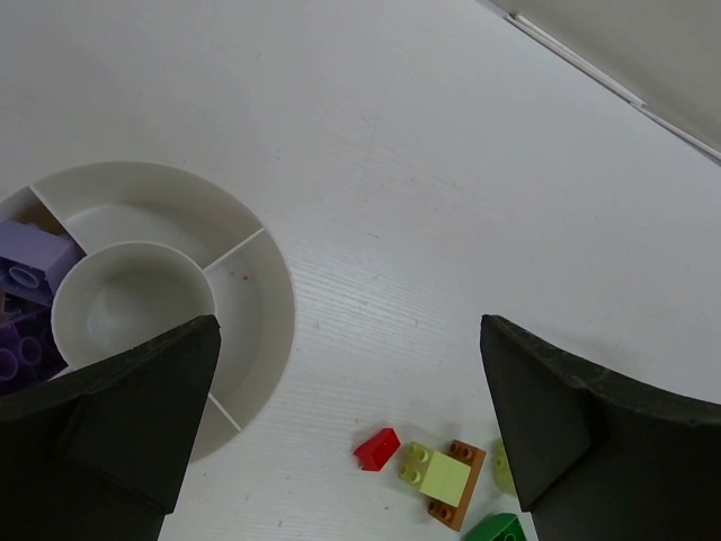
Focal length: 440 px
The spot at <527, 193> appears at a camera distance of 0.443 metres.
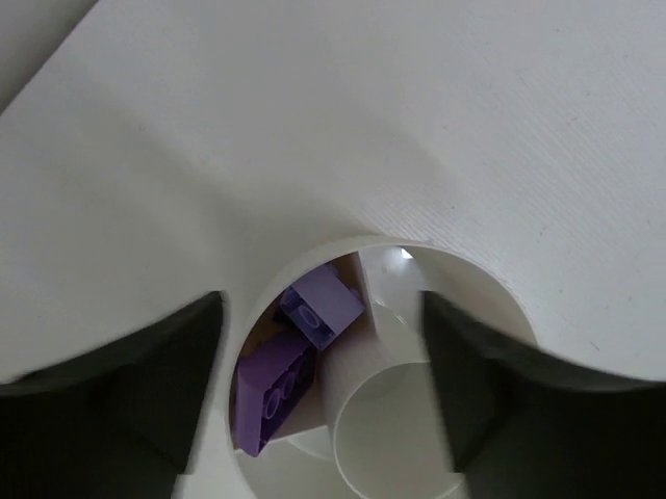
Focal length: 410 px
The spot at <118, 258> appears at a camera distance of 0.247 metres.
